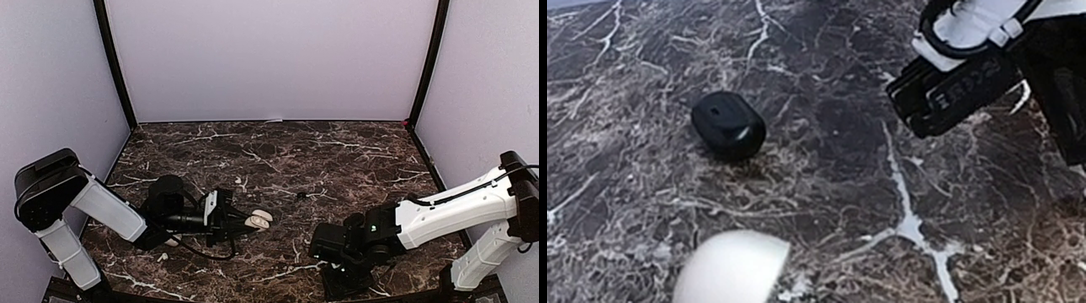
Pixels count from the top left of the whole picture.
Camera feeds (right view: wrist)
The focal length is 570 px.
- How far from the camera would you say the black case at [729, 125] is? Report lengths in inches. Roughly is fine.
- 14 inches
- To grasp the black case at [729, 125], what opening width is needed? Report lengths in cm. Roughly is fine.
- 4 centimetres
